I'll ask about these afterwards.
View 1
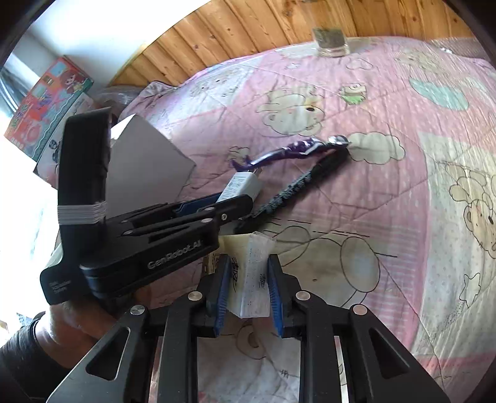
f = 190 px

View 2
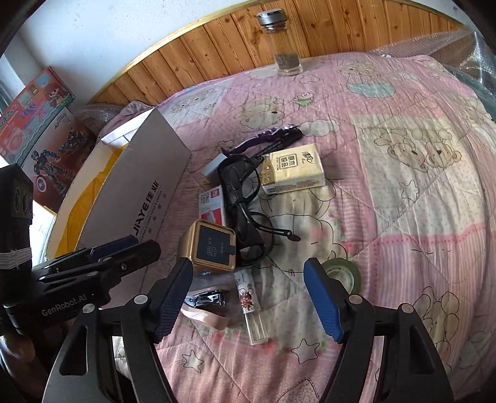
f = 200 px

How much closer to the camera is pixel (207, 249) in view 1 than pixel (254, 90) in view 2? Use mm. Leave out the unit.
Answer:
316
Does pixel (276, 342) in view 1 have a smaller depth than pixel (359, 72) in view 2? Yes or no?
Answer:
Yes
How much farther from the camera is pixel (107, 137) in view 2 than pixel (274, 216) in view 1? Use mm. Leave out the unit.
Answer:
167
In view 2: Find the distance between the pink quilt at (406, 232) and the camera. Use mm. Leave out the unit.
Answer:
153
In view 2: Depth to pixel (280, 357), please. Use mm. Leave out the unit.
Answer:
139
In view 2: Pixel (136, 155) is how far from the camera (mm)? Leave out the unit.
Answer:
246
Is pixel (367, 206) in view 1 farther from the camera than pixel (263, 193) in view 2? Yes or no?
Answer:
No
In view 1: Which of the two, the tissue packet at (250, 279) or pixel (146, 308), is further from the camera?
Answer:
tissue packet at (250, 279)
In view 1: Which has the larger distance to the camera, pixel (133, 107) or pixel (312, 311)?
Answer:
pixel (133, 107)
